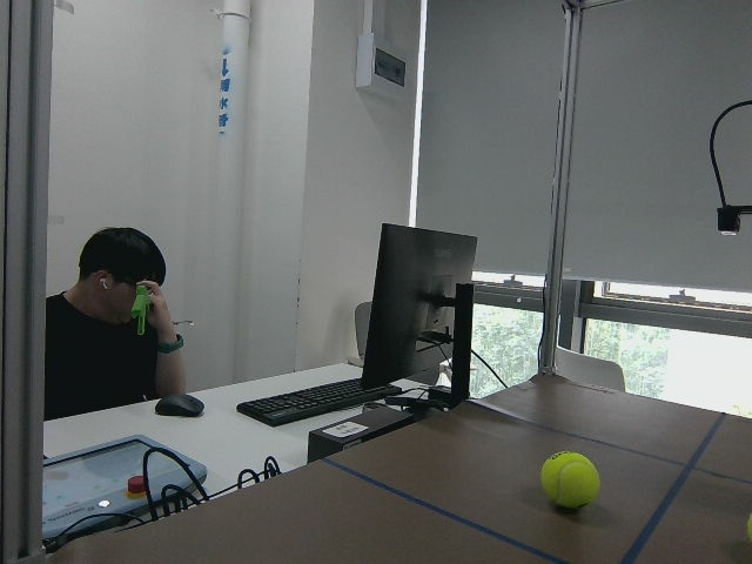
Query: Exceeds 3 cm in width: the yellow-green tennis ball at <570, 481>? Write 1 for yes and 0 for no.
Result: 1
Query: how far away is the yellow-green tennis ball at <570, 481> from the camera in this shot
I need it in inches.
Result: 26.4 in
